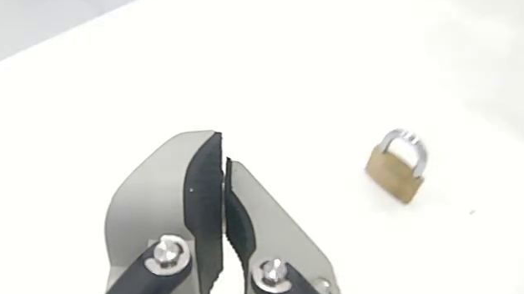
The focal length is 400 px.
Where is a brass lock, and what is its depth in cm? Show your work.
Pixel: (397, 167)
Endpoints: (376, 145), (423, 179)
Span in pixels = sqrt((423 - 376)^2 + (179 - 145)^2) = 58 px
True span: about 4.3 cm
Depth = focal length * true span / span in pixels = 400 * 4.3 / 58 = 29.7 cm
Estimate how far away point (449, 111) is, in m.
0.38
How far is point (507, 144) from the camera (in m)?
0.35
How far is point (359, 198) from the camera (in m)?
0.33
